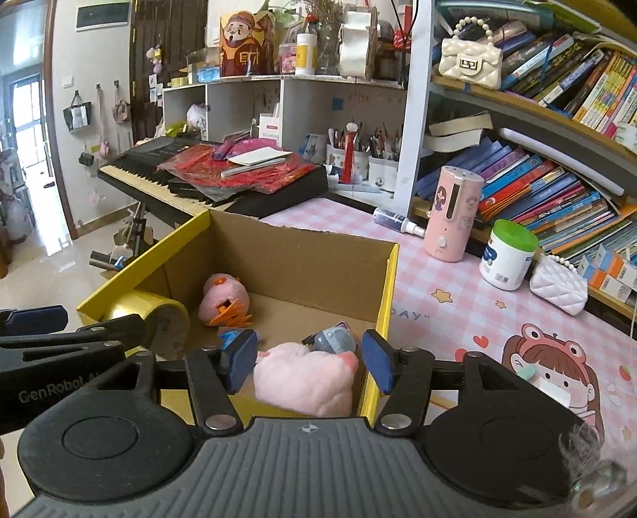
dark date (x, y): no dark date visible
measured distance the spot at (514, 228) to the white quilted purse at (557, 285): 0.135 meters
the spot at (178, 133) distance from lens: 1.183 meters
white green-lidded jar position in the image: (508, 255)
